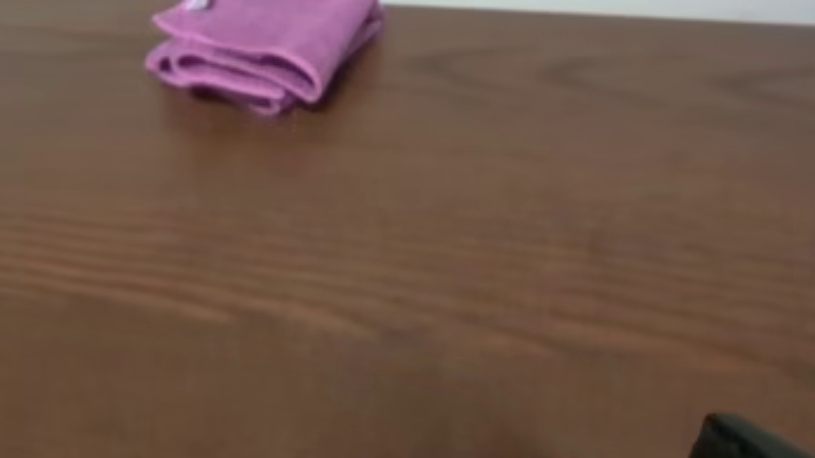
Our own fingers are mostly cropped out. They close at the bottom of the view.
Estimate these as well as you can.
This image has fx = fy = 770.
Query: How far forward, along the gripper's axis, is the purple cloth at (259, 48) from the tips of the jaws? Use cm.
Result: Roughly 36.9 centimetres.
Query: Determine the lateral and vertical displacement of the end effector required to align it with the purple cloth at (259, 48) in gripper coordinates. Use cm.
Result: 4.2 centimetres to the left and 5.7 centimetres down.
